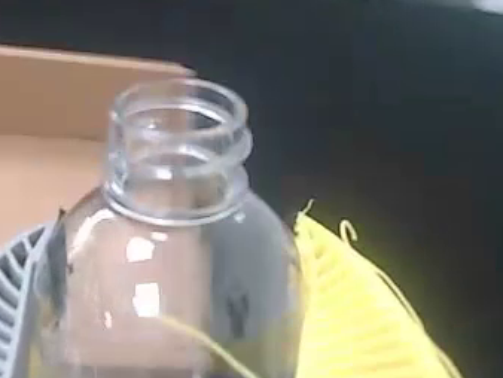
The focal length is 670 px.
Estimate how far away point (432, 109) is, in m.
0.44
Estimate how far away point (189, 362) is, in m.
0.10
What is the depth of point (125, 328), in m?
0.10
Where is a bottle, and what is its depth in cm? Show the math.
Pixel: (171, 262)
Edge pixels: (37, 293), (298, 293)
Apparent size = 298 - 37 = 261 px
Physical size ≈ 4.1 cm
Distance = focal length · physical size / apparent size = 670 · 4.1 / 261 = 10.5 cm
